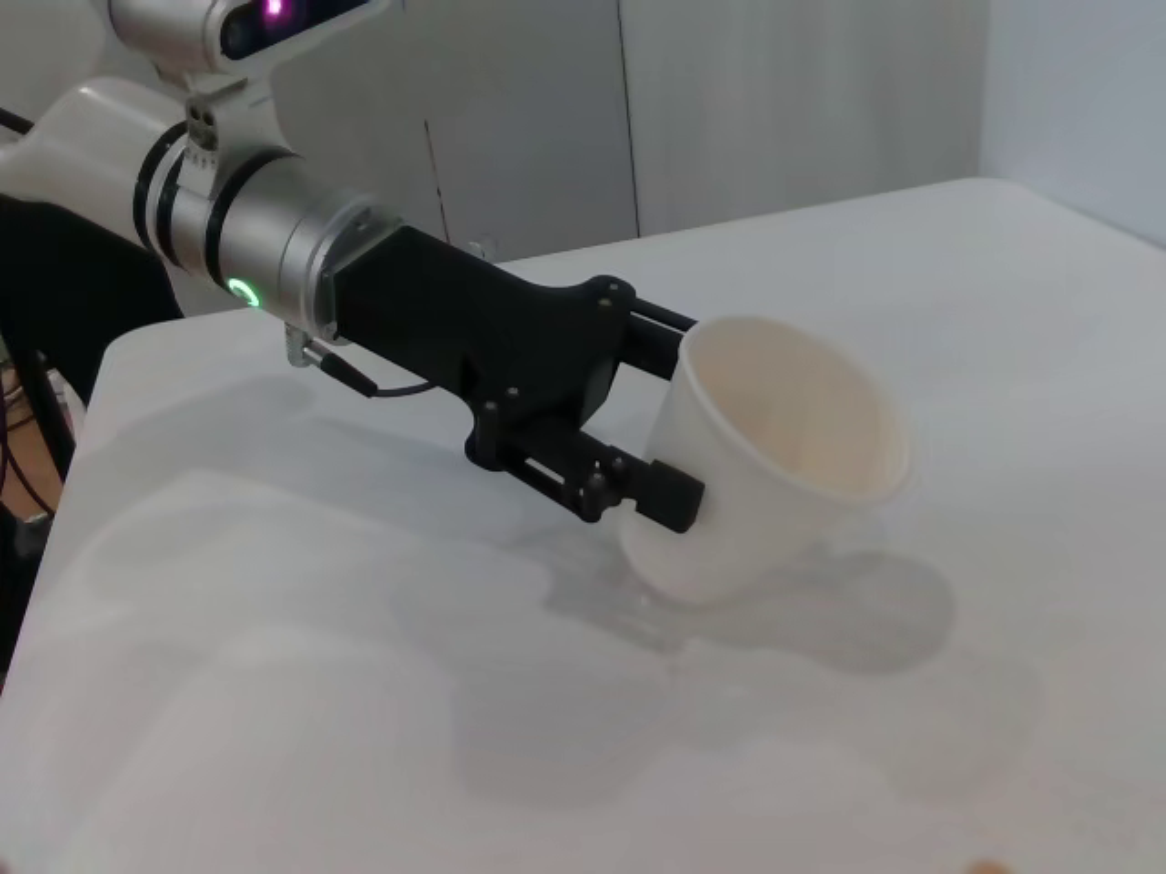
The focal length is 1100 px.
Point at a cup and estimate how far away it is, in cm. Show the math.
Position in the image: (787, 428)
Edges: (729, 594), (817, 341)
Size in pixels = √((817 − 729)² + (594 − 341)²) = 268 px
Real size ≈ 9.5 cm
Distance from the camera = focal length × real size / size in pixels = 1100 × 9.5 / 268 = 39.0 cm
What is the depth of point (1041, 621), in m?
0.384
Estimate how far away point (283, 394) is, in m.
0.577
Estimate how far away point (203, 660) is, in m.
0.397
